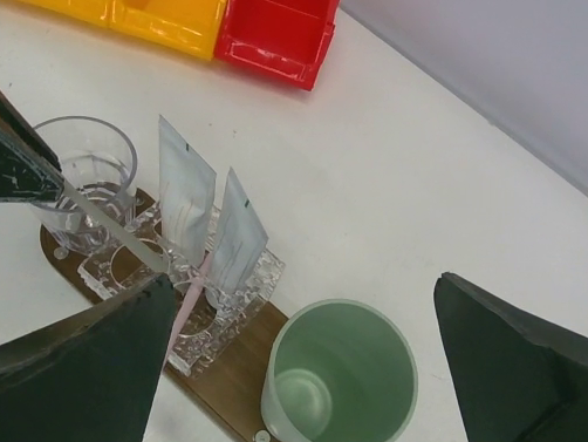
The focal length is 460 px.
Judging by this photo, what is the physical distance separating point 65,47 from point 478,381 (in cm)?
56.5

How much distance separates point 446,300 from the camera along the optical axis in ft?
0.45

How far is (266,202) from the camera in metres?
0.48

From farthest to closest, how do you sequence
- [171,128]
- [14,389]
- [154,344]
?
[171,128]
[154,344]
[14,389]

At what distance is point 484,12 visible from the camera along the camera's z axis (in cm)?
57.4

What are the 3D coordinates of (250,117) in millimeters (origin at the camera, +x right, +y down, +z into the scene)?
(-51, -119, 532)

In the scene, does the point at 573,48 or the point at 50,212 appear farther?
the point at 573,48

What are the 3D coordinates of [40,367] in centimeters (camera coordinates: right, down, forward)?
(-4.2, 2.4, 7.6)

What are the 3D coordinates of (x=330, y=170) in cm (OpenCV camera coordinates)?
(4.2, -5.7, 51.9)

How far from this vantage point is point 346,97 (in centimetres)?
58.1

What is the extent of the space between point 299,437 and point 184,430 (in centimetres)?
16.4

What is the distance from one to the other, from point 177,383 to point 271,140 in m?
0.28

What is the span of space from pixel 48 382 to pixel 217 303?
0.23 m

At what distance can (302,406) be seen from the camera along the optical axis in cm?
36.5

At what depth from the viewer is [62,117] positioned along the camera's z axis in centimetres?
33.9

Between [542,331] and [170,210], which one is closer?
[542,331]

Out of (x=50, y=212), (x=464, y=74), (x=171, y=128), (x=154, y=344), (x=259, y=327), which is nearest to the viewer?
(x=154, y=344)

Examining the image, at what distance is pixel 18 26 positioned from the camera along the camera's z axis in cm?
52.4

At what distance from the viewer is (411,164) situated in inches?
21.63

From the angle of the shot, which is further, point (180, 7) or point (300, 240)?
point (180, 7)

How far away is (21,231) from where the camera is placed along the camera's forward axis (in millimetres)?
409

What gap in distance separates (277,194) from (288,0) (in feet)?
0.99

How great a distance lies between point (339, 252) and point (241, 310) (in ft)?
0.60
